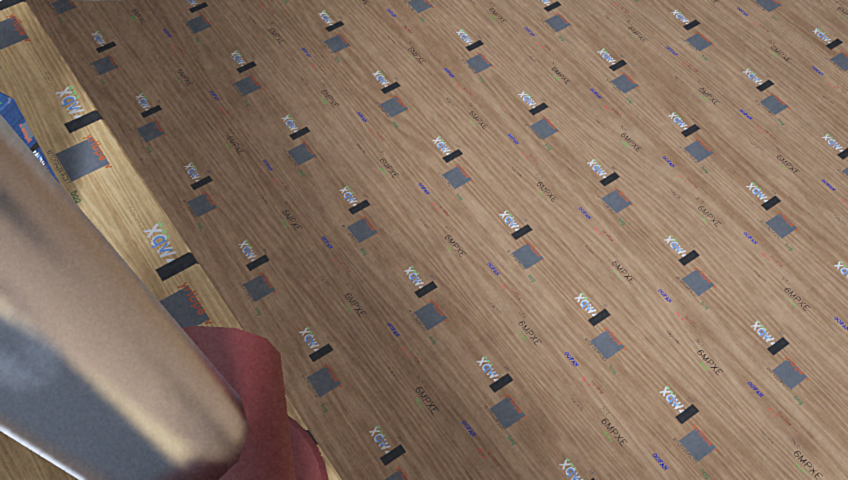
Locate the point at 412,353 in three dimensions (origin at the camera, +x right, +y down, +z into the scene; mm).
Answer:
(-17, 169, 1327)

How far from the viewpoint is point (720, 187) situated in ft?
4.946

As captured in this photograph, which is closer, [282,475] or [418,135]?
[282,475]

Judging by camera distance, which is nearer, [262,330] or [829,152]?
[262,330]

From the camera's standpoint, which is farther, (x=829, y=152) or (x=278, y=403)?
(x=829, y=152)

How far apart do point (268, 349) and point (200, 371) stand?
10.1cm

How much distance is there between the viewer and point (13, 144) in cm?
26.3

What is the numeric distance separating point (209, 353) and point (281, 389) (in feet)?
0.169

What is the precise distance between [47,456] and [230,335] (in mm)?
128

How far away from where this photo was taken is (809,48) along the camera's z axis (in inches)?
66.67

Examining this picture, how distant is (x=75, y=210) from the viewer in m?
0.298

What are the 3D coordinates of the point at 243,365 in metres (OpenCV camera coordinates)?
(-0.095, 0.066, 0.465)

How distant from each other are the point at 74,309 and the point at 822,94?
5.278ft

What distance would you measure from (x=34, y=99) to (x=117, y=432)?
49.7 cm

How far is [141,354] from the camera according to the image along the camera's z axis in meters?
0.334

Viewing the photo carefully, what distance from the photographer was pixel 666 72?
165.2cm

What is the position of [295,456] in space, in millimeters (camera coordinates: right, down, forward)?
(-79, 133, 547)

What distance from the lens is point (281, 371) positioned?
1.646 ft

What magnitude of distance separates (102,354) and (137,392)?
33 millimetres

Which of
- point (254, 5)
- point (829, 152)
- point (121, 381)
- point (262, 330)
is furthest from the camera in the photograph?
point (254, 5)

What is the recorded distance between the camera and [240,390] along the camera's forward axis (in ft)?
1.493

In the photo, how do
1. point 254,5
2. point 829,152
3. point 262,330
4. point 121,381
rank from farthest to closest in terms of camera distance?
point 254,5, point 829,152, point 262,330, point 121,381

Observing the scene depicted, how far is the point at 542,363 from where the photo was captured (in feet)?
4.336
